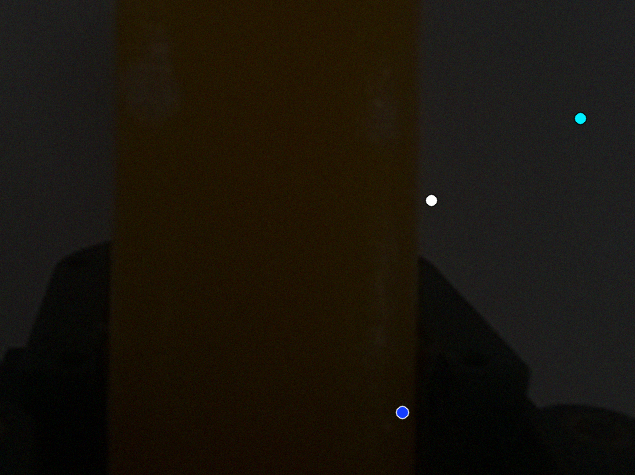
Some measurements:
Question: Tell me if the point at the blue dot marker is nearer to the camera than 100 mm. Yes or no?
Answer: Yes.

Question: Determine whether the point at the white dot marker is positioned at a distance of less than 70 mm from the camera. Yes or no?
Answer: No.

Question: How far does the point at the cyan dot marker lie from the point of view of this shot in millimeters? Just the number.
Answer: 146

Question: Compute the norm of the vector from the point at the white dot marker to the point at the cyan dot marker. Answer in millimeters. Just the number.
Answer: 29

